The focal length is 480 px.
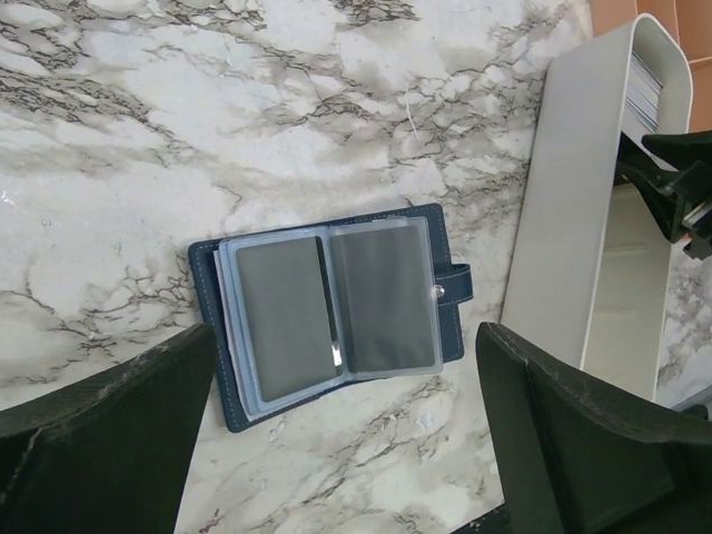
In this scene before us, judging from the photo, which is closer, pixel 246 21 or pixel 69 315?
pixel 69 315

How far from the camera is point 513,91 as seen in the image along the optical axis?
1.308ft

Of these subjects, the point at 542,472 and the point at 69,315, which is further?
the point at 69,315

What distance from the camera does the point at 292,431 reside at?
0.284 meters

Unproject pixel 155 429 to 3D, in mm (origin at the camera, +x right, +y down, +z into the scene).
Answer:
(-43, 35, 105)

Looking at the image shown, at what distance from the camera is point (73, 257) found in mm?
229

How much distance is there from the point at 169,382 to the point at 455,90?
0.320 m

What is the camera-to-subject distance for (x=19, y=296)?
0.713ft

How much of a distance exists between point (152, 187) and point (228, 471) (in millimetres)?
157

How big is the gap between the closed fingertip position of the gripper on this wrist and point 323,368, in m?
0.141

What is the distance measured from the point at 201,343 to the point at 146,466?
40 millimetres

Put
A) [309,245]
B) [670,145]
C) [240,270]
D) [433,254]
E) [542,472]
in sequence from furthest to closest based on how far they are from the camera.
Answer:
1. [670,145]
2. [433,254]
3. [309,245]
4. [240,270]
5. [542,472]

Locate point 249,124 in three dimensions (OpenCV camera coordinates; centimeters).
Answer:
(-6.0, -8.1, 27.6)

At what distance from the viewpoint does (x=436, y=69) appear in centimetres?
35.3

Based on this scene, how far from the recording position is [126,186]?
0.241 metres

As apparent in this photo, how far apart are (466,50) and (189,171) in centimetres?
23.9

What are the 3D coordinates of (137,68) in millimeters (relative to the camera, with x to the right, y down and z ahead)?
(-110, -100, 246)

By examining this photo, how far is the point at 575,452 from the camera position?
8.0 cm

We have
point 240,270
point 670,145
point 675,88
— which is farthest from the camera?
point 675,88

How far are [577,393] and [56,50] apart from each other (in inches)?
10.24

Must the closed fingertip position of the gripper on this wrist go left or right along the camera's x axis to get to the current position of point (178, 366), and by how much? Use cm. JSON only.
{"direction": "left", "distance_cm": 4.1}

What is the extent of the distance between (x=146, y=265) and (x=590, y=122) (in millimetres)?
323

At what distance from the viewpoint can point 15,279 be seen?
216 mm

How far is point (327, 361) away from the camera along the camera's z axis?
11.24 inches

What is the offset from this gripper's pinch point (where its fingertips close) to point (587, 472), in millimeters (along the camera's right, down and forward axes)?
(40, 13, -74)

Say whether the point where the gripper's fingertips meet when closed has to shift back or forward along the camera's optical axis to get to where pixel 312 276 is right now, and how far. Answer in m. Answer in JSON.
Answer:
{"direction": "forward", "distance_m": 0.132}
